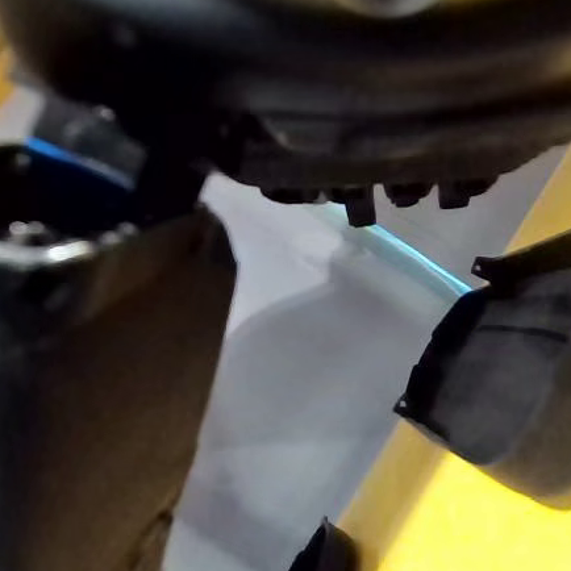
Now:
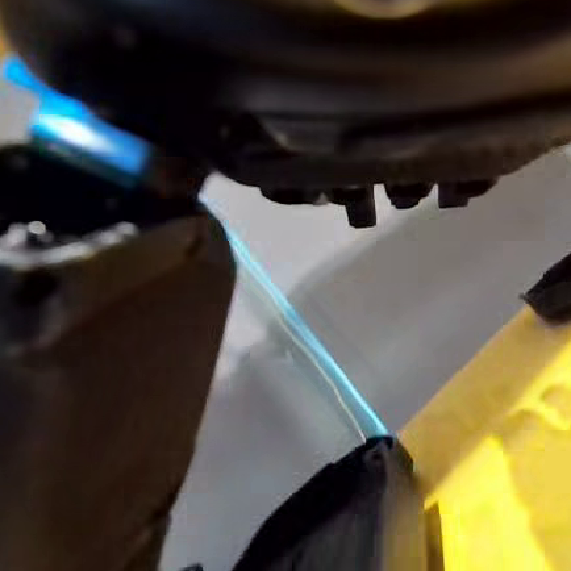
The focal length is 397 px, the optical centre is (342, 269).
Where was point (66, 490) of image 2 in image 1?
on the gripper
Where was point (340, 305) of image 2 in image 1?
hidden
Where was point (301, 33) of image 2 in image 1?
on the gripper
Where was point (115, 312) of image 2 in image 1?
on the gripper
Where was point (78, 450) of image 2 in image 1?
on the gripper
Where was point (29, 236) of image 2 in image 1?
on the gripper
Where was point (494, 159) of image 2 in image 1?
on the gripper
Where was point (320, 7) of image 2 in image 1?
on the gripper
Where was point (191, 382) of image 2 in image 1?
on the gripper
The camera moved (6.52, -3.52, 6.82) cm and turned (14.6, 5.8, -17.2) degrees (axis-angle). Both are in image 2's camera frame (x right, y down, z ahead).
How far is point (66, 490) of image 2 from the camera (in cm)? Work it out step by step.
Match in image 1: it moves with the camera, so can't triangulate
Estimated depth ≈ 5.0 cm
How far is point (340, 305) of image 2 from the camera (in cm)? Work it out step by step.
Match in image 1: hidden, so can't triangulate
Estimated depth ≈ 83.8 cm
